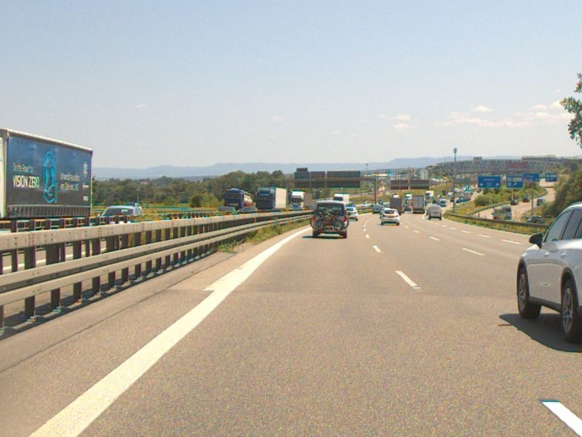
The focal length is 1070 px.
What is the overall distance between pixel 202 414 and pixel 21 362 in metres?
3.22

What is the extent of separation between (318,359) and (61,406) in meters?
3.25

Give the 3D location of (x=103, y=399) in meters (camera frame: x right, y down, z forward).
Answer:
(-1.48, 1.36, 8.55)

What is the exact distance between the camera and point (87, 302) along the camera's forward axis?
1682 cm

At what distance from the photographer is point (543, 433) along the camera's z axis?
7.34 metres

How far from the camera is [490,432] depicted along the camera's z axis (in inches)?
290

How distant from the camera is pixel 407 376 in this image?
31.9ft

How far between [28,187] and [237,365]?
3414 cm

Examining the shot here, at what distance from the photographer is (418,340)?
41.4ft

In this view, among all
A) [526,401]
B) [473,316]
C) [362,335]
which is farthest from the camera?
[473,316]

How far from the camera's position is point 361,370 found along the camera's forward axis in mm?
10103

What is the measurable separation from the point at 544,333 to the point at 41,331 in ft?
20.3

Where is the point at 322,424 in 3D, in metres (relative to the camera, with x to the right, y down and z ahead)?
(0.23, 1.39, 7.65)

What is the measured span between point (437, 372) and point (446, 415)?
2077mm

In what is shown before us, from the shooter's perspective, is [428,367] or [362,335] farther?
[362,335]

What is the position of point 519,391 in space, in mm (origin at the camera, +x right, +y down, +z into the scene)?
(1954, 1407, 9080)

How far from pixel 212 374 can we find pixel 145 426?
2.37 metres

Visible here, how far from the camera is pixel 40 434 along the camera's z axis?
284 inches

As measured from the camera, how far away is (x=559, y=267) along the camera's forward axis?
1341 cm

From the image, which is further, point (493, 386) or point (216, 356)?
point (216, 356)

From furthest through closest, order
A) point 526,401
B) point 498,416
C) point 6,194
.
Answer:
point 6,194
point 526,401
point 498,416

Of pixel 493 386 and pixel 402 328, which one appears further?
pixel 402 328

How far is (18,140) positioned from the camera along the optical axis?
41449 mm
